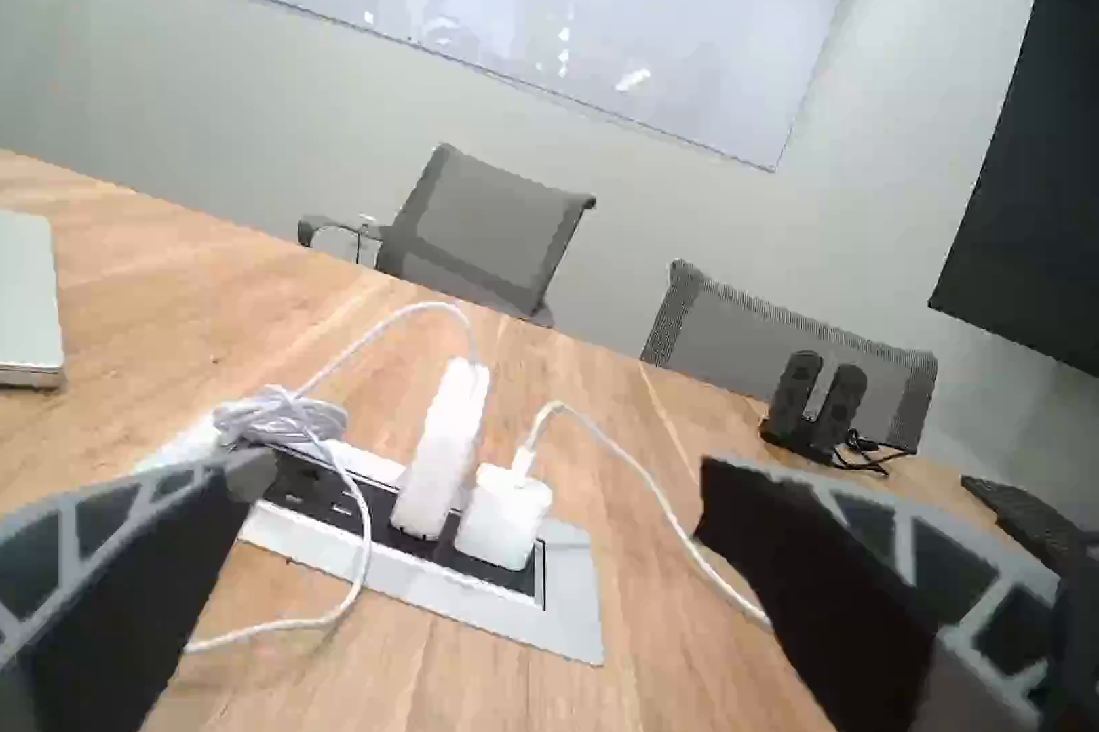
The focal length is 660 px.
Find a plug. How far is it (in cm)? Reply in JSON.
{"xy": [447, 447], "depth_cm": 32.5}
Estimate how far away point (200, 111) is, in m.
2.635
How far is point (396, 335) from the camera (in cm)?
65.8
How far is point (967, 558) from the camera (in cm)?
6.5
